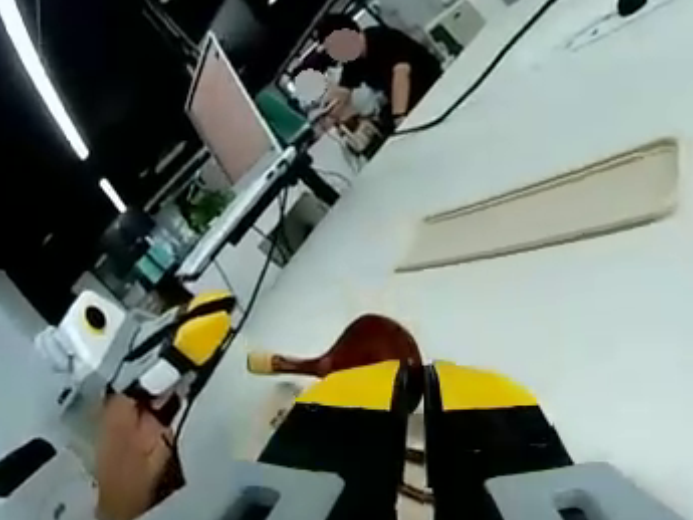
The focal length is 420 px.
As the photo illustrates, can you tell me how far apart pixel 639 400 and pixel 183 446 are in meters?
0.48

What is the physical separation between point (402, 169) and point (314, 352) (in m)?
0.30

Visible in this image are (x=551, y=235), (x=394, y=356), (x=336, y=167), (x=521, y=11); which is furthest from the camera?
(x=336, y=167)

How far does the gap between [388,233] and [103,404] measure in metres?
0.33

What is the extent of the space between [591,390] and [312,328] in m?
0.30

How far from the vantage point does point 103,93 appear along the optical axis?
375.8 cm

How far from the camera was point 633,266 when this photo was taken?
15.2 centimetres

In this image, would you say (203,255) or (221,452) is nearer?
(221,452)

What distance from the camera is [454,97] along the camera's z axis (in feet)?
2.05

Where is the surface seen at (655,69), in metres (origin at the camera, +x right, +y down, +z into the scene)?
(0.217, -0.127, 0.218)

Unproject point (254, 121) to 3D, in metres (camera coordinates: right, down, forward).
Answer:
(-0.155, -0.218, 0.654)

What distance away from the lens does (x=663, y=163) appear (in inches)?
6.54

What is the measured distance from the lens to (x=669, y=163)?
16.3 centimetres

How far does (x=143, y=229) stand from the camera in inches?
156.42

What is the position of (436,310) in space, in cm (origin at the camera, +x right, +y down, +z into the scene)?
(5.6, 3.3, 26.2)

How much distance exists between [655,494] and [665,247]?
105 millimetres

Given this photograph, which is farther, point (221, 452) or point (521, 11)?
point (521, 11)

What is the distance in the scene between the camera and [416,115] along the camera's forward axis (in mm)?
752

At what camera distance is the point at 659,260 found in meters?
0.14

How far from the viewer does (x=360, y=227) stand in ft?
1.71

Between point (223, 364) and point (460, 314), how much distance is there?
1.375 ft

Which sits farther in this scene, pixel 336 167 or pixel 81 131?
pixel 81 131

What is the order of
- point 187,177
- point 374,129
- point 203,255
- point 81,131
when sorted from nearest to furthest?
1. point 203,255
2. point 374,129
3. point 81,131
4. point 187,177
